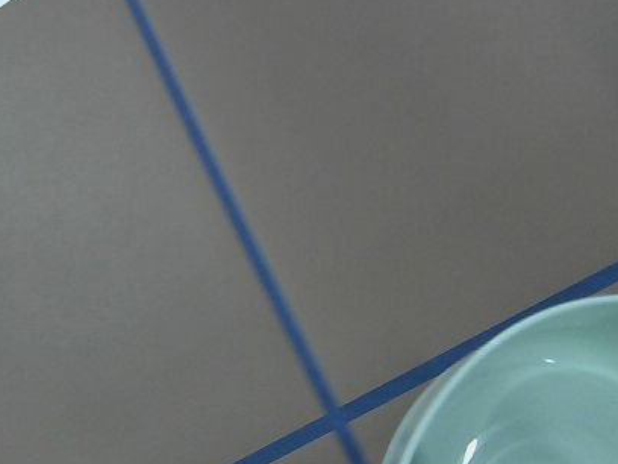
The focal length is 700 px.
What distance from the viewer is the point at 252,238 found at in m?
0.459

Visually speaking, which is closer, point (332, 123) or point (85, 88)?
point (332, 123)

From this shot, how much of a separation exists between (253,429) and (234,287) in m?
0.088

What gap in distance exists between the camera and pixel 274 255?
0.452 metres

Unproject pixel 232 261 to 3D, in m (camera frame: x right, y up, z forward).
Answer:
(-0.049, -0.019, 0.461)

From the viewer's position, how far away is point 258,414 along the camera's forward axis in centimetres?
43.9

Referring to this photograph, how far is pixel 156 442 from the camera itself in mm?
458

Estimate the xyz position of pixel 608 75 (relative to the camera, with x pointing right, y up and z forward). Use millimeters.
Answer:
(175, 92, 402)

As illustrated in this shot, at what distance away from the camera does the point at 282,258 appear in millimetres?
450

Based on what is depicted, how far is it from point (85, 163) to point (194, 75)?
102 millimetres

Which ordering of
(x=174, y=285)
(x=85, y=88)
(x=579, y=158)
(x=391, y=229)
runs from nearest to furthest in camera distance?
(x=579, y=158), (x=391, y=229), (x=174, y=285), (x=85, y=88)

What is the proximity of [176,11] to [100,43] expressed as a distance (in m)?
0.064

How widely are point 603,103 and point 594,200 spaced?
2.27 inches

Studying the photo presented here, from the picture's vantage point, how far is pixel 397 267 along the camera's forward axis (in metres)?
0.425

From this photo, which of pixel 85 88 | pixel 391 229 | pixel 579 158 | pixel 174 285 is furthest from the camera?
pixel 85 88

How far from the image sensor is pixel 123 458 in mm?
464

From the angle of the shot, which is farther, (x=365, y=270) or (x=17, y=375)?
(x=17, y=375)

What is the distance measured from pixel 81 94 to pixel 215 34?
0.370ft

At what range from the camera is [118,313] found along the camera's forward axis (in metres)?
0.481

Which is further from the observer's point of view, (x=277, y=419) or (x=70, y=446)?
(x=70, y=446)

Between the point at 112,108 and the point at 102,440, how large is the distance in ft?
0.747

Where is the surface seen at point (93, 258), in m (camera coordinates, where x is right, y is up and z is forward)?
(-0.149, -0.018, 0.494)

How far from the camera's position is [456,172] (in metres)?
0.422
